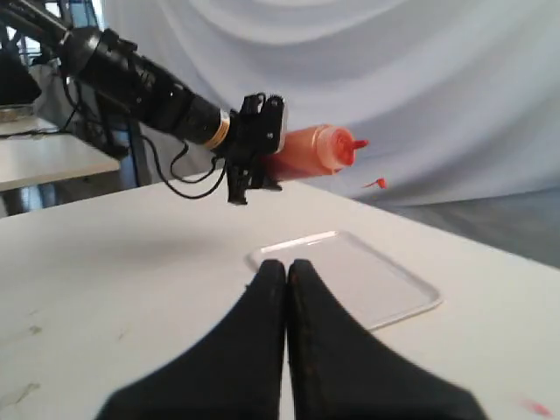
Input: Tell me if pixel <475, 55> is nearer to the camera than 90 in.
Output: yes
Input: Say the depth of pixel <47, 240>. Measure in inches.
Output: 31.2 in
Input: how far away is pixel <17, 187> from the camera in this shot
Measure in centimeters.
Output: 127.8 cm
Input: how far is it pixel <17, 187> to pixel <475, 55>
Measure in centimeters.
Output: 131.4 cm
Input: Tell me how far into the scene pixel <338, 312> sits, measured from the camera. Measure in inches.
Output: 3.4 in
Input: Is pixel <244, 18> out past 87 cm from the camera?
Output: yes
